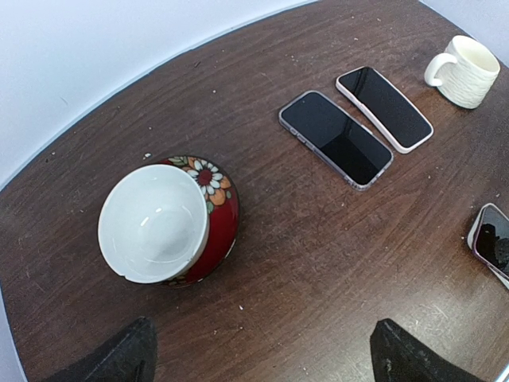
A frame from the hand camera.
1. What's the hand-relative offset to the phone case near (x=343, y=91)?
(1) left 11.4 cm, up 8.3 cm, forward 32.3 cm
(2) left 11.4 cm, down 8.3 cm, forward 32.3 cm
(3) right 11.4 cm, down 8.3 cm, forward 32.3 cm
(4) right 11.4 cm, up 8.3 cm, forward 32.3 cm
4
2. distance from camera to the cream mug?
(1) 62.8 cm
(2) 29.0 cm
2
3. Tell me how to nudge the arm so it's aiming right at the cream mug.
(1) right 29.9 cm, down 14.1 cm
(2) left 29.9 cm, up 14.1 cm
(3) left 29.9 cm, down 14.1 cm
(4) right 29.9 cm, up 14.1 cm
4
